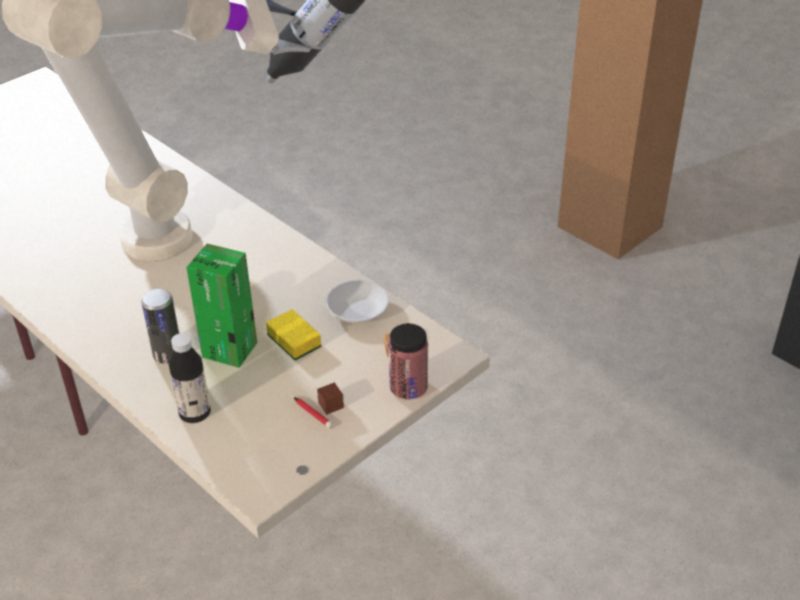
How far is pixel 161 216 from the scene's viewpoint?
83.36 inches

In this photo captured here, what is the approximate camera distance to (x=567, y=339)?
132.69 inches

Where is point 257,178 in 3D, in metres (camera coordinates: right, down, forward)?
(-0.517, -0.441, 4.041)

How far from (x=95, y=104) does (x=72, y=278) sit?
38.4cm

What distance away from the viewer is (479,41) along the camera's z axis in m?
4.81

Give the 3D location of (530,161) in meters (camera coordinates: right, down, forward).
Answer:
(0.481, -0.510, 4.104)

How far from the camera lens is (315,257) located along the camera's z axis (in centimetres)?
217.5

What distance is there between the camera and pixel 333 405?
184.9 centimetres

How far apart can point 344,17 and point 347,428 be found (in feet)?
2.93

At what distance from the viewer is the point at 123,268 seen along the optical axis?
2156 mm

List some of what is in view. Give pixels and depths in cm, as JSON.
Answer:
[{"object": "bottle", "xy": [310, 34], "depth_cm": 228.8}, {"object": "jar", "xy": [408, 361], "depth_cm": 181.3}]

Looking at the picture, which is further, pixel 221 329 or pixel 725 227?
pixel 725 227

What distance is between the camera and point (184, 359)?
5.781ft

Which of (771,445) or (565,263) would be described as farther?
(565,263)

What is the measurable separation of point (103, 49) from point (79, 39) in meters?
3.17

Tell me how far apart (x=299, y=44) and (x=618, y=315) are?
1555 mm

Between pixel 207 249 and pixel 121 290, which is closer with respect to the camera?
pixel 207 249

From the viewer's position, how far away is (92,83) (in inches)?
73.91
